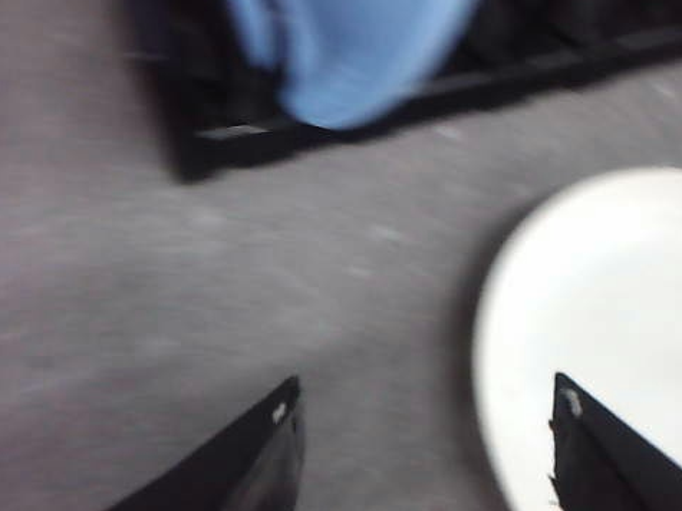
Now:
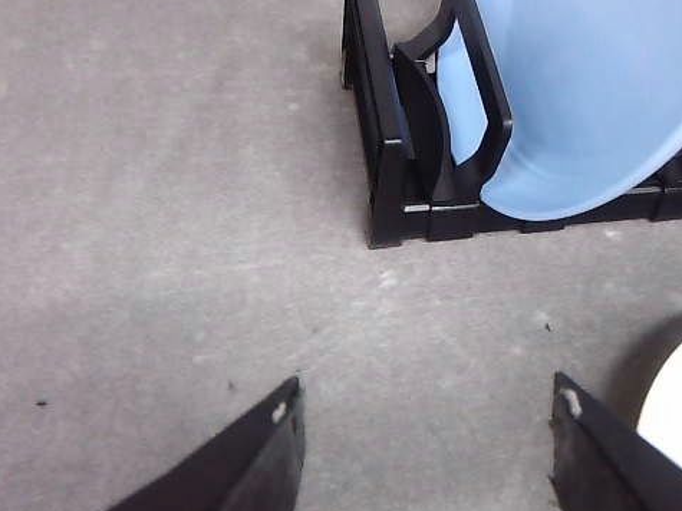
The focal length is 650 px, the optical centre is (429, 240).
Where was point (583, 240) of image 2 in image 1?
[414, 142]
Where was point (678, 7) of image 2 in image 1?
out of view
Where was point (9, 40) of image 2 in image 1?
out of view
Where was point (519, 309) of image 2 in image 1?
[356, 226]
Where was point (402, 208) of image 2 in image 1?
[204, 138]
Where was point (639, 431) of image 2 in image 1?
[485, 330]
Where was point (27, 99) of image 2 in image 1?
out of view
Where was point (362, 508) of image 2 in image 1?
hidden
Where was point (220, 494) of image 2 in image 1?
on the gripper
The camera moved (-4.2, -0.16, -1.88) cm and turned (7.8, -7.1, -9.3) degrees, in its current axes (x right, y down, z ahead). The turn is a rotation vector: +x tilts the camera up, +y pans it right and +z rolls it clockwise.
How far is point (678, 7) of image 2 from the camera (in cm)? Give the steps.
In image 1: out of view, so can't triangulate
Estimated depth ≈ 24.8 cm
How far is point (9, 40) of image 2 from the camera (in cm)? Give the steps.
In image 1: out of view, so can't triangulate
Estimated depth ≈ 35.9 cm
